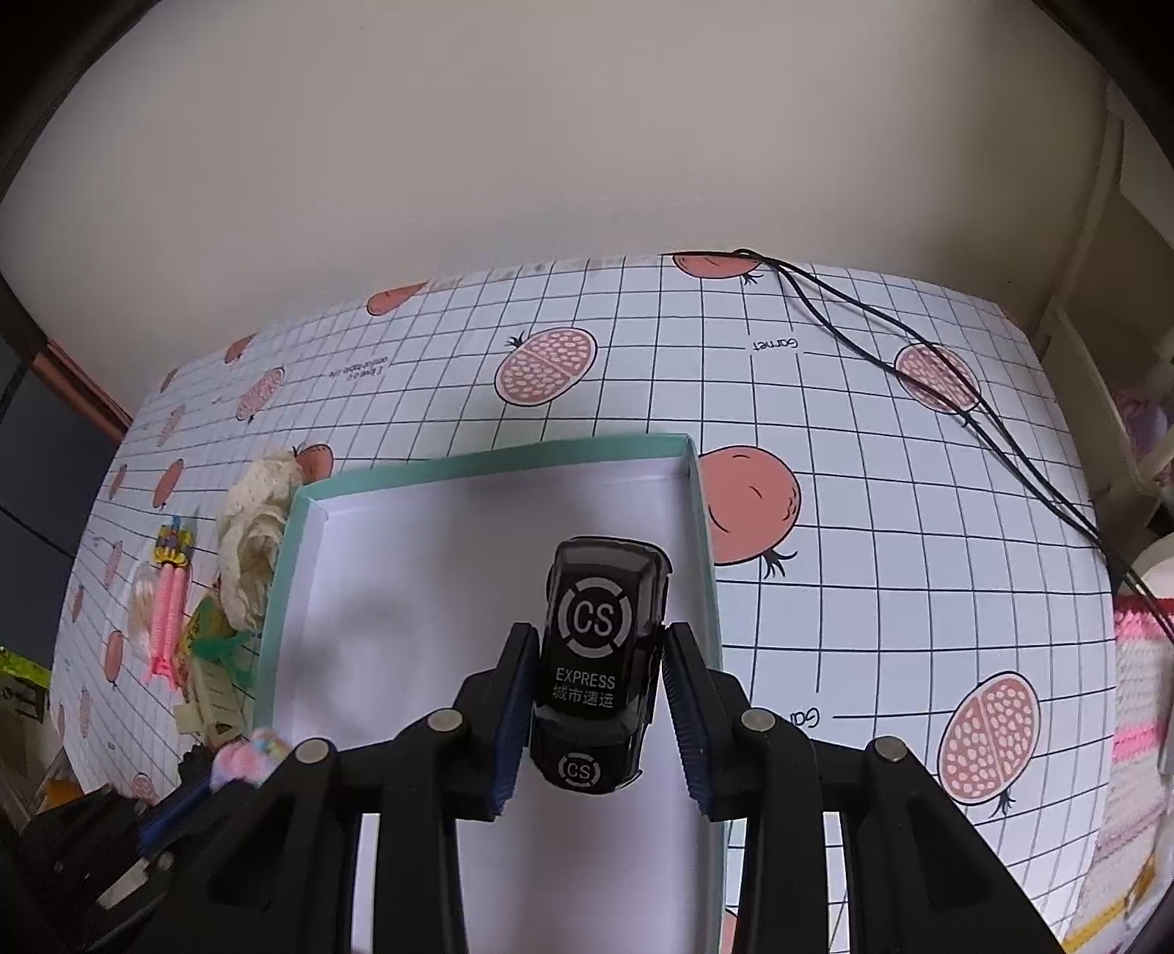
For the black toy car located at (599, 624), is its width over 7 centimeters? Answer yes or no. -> no
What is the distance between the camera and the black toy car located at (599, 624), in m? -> 0.101 meters
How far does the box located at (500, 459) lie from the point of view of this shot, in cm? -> 21.8 centimeters
